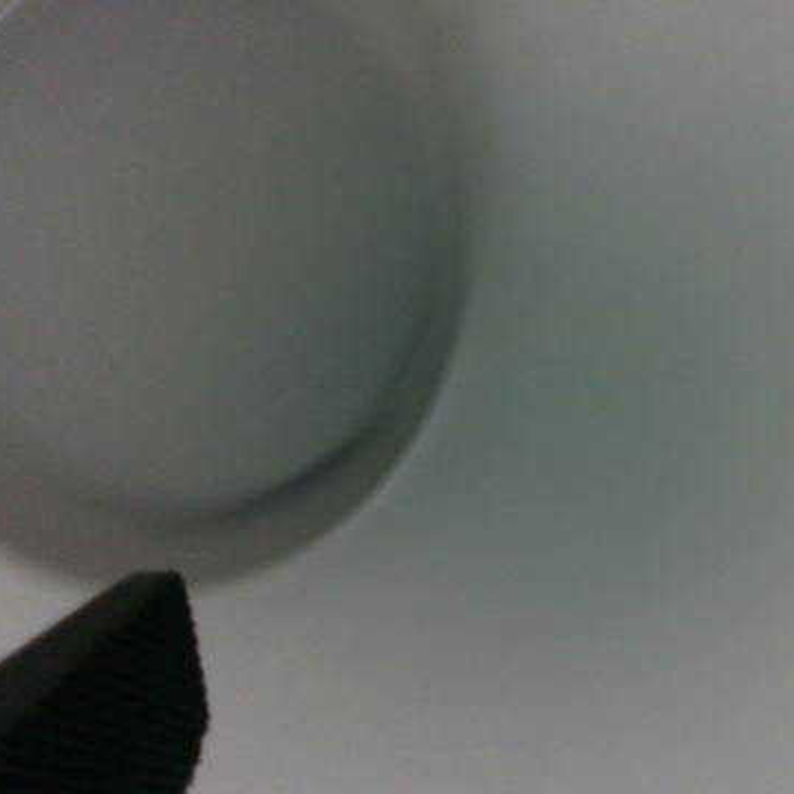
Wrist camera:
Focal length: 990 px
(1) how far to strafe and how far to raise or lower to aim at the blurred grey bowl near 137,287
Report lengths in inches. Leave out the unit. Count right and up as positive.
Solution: [-5.1, 0.0]
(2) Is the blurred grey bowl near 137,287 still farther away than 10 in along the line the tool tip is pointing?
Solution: No.
